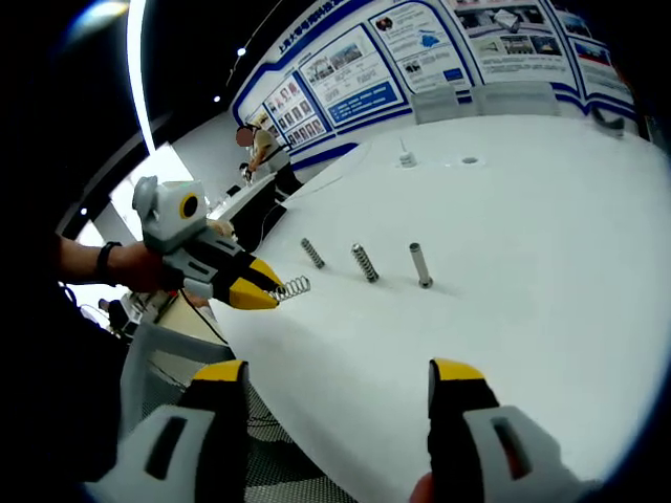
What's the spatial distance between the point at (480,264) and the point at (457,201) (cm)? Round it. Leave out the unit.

15

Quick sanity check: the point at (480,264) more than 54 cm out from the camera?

Nope

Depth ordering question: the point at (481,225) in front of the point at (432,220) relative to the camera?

Yep

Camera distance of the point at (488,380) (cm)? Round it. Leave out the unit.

13

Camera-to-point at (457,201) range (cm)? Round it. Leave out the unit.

33

